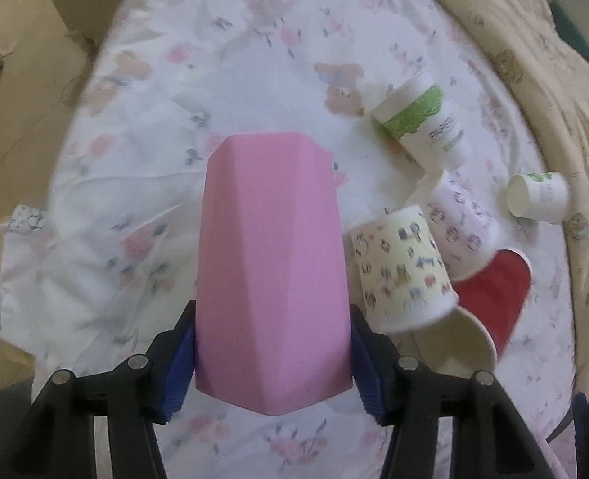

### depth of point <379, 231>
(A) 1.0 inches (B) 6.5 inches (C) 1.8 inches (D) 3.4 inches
(B)

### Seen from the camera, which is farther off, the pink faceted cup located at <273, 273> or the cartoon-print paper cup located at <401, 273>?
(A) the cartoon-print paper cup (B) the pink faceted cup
(A)

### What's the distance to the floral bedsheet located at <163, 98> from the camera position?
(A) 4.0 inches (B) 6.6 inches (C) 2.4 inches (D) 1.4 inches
(B)

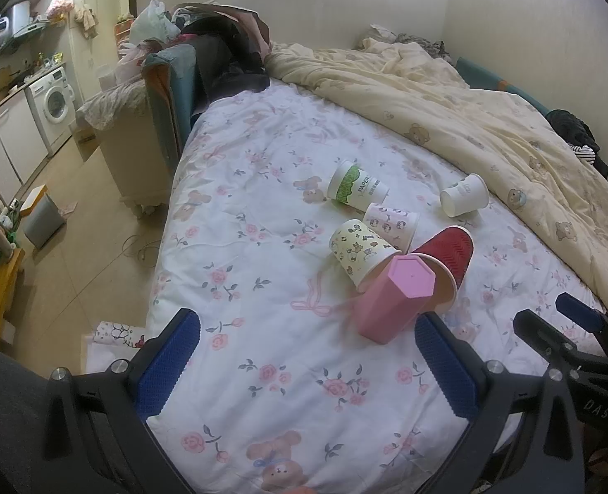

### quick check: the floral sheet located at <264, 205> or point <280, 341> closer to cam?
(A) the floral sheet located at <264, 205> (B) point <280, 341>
(B)

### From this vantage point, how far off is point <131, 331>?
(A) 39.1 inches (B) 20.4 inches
(B)

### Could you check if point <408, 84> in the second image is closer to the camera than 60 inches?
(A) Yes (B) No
(A)

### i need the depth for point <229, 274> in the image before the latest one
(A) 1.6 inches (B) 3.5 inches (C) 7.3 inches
(B)

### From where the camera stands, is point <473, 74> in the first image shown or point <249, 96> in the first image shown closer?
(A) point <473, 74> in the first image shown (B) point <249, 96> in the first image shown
(B)

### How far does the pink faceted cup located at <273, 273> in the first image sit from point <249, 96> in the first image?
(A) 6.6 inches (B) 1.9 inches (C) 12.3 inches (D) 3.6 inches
(A)

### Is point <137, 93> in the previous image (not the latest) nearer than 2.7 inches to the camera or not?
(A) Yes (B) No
(B)

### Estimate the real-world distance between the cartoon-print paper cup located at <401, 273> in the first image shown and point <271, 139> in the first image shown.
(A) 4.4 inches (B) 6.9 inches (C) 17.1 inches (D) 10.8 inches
(A)

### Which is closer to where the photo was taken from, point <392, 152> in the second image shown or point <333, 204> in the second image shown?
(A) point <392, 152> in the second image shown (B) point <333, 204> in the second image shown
(B)

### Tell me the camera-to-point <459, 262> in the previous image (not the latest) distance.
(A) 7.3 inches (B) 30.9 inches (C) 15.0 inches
(A)

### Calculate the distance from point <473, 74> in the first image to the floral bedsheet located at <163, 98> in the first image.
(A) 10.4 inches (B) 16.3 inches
(B)

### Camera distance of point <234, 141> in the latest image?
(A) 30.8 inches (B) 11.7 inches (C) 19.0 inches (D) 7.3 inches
(C)

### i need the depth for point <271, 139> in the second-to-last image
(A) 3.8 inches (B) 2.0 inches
(A)

